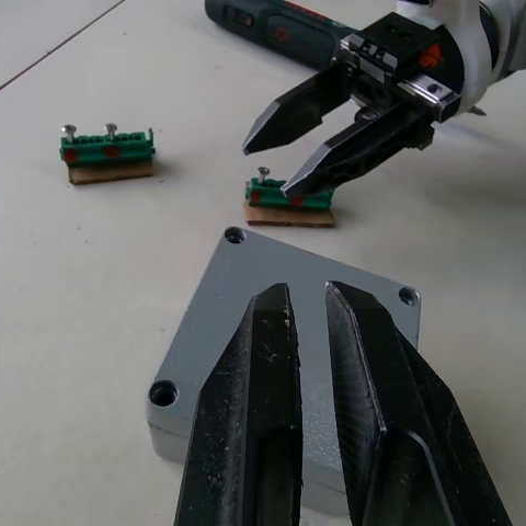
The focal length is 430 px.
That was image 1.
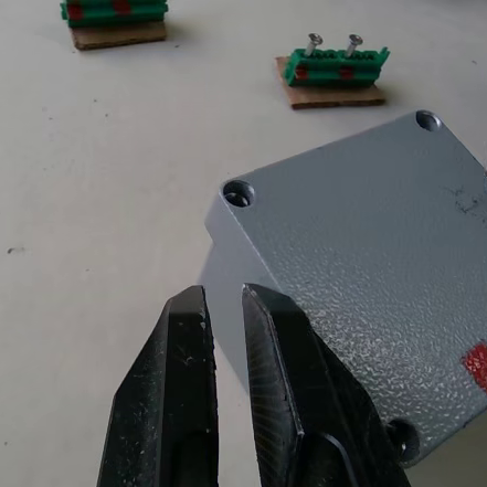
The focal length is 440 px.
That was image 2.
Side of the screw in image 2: right.
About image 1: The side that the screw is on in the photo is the left.
